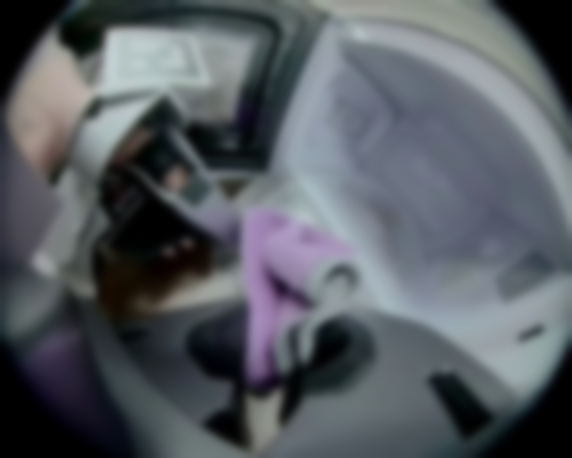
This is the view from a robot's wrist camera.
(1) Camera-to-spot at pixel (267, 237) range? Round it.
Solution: 0.10m.
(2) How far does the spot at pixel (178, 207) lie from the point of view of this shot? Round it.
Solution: 0.07m.
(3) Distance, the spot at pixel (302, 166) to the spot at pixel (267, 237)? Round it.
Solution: 0.14m.
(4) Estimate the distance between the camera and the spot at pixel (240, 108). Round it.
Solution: 0.13m.
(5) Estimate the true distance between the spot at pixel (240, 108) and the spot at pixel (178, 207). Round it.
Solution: 0.15m.
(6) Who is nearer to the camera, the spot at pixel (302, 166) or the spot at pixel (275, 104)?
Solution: The spot at pixel (275, 104).
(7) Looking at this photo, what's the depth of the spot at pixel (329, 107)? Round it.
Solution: 0.17m.
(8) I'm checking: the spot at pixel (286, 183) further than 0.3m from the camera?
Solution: No.
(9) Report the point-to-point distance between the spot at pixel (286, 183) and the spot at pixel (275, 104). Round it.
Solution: 0.10m.
